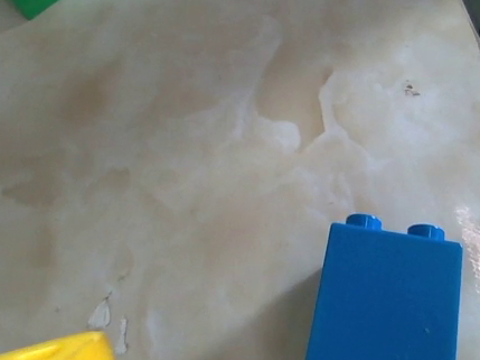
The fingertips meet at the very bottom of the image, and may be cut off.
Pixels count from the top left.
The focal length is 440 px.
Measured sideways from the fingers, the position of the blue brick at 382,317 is 16 millimeters right.
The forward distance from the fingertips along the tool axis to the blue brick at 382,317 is 7 millimeters.
